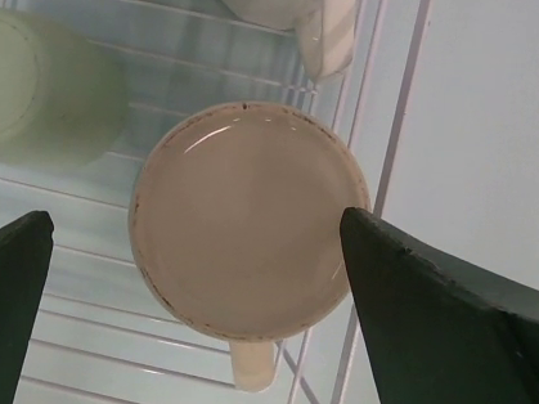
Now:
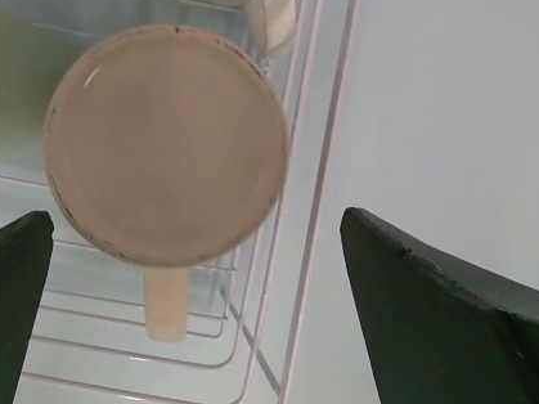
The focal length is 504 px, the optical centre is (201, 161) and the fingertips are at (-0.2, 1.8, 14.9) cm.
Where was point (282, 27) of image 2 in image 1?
[339, 55]
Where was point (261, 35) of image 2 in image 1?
[315, 61]
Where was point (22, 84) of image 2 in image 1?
[82, 102]
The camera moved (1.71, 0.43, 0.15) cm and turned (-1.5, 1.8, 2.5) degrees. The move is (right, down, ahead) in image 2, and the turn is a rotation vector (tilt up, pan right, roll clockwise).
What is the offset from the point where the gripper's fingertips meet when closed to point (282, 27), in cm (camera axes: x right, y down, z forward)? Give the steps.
Same point in image 1: (339, 55)
Lens distortion: small
Without the rotation = (339, 55) rotated by (1.5, -1.8, -2.5) degrees = (318, 36)
Disparity in x = 318 - 282 = 36 px
Pixels from centre = 318 - 201 = 117 px
Depth = (focal length · move right - pixels from centre · move ahead) / disparity = (504 · 1.71 - 117 · 0.15) / 36 = (861.84 - 17.55) / 36 = 844.29 / 36 = 23.5 cm
Right of the camera = (x - centre x) · depth / focal length = (282 - 201) · 23.5 / 504 = 3.8 cm
Down from the camera = (y - centre y) · depth / focal length = (27 - 161) · 23.5 / 504 = -6.2 cm
From the fingertips = (right, down, depth) - fingertips = (3.8, -6.2, 23.5) - (-0.2, 1.8, 14.9) = (4.0, -8.0, 8.6) cm
Between the fingers? no
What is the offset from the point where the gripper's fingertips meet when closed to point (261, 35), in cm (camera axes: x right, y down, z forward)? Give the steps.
Same point in image 1: (315, 61)
Lens distortion: small
Without the rotation = (315, 61) rotated by (1.5, -1.8, -2.5) degrees = (294, 43)
Disparity in x = 294 - 261 = 33 px
Pixels from centre = 294 - 201 = 93 px
Depth = (focal length · move right - pixels from centre · move ahead) / disparity = (504 · 1.71 - 93 · 0.15) / 33 = (861.84 - 13.95) / 33 = 847.89 / 33 = 25.7 cm
Right of the camera = (x - centre x) · depth / focal length = (261 - 201) · 25.7 / 504 = 3.1 cm
Down from the camera = (y - centre y) · depth / focal length = (35 - 161) · 25.7 / 504 = -6.4 cm
From the fingertips = (right, down, depth) - fingertips = (3.1, -6.4, 25.7) - (-0.2, 1.8, 14.9) = (3.3, -8.2, 10.8) cm
Between the fingers? no
